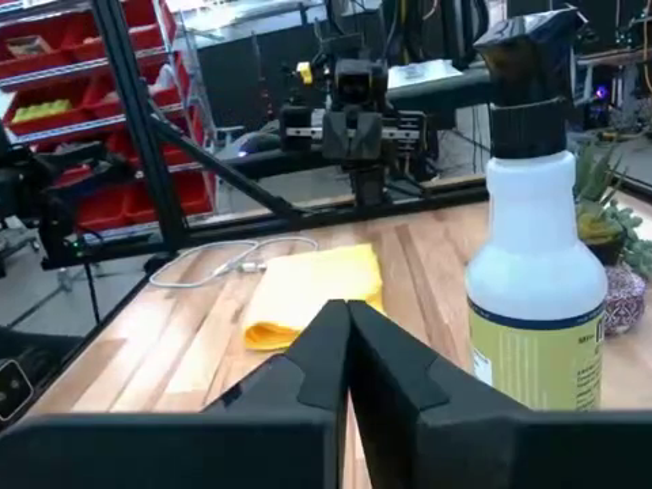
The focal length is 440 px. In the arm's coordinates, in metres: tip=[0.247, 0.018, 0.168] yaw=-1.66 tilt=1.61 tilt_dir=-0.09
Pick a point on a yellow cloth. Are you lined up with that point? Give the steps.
Yellow cloth: pixel (313, 277)
Going straight down, the gripper lands: below the picture
Gap right in the picture ≈ -0.034 m
Gap up in the picture ≈ 0.402 m
Picture right, in the arm's axes = (cos(yaw), sin(yaw)) = (cos(-1.66), sin(-1.66)) = (-0.089, -0.996)
Picture up, in the arm's axes = (-sin(yaw), cos(yaw)) = (0.996, -0.089)
Move = gap right * picture right + gap up * picture up = -0.034 * (-0.089, -0.996) + 0.402 * (0.996, -0.089) = (0.403, -0.002) m
New position = tip + move = (0.247, 0.018) + (0.403, -0.002) = (0.650, 0.016) m
Distance to move = sqrt(0.403^2 + (-0.002)^2) = 0.403 m
Lined up (within 0.02 m)? 0.403 >= 0.02, so no
